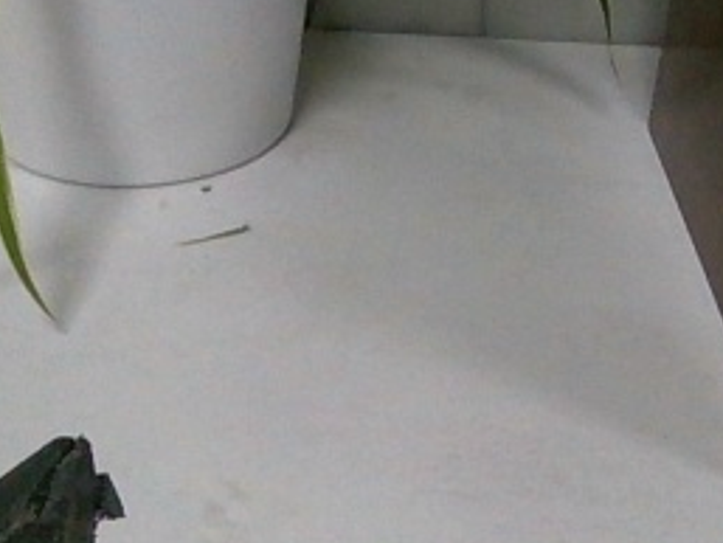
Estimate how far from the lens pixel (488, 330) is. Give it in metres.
Approximately 0.408 metres
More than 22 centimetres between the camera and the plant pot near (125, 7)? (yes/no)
Yes
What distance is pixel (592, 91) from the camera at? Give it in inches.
Approximately 22.9 inches
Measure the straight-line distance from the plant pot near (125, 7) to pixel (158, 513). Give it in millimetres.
Approximately 197 millimetres
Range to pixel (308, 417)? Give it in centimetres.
Approximately 36.7 centimetres
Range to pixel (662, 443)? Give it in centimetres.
Approximately 35.6 centimetres
